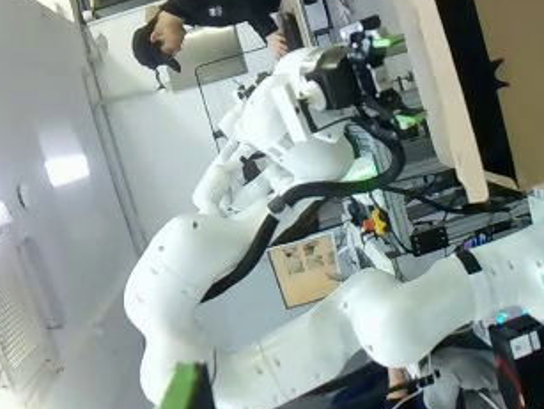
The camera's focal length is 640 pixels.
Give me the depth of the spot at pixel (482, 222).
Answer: 2.55 metres
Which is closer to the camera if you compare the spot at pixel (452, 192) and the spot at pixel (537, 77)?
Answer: the spot at pixel (537, 77)
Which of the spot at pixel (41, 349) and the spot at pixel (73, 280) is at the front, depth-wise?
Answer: the spot at pixel (41, 349)
